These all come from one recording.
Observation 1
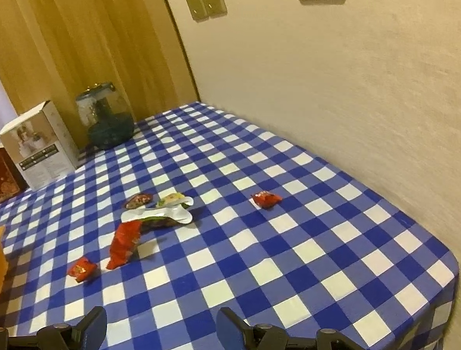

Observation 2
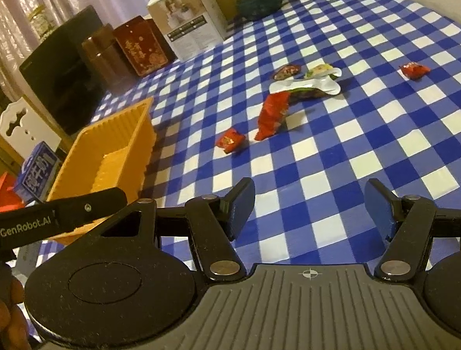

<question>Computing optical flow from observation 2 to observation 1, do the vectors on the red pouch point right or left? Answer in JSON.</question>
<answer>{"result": "left"}</answer>
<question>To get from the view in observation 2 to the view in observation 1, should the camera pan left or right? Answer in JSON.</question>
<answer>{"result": "right"}</answer>
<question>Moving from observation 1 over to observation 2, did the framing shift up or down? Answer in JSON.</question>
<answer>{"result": "down"}</answer>
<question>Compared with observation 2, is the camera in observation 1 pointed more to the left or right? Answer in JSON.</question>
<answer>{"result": "right"}</answer>
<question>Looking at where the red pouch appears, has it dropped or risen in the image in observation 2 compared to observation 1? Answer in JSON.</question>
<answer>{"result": "risen"}</answer>
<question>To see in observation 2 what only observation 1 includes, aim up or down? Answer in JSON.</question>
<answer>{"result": "up"}</answer>
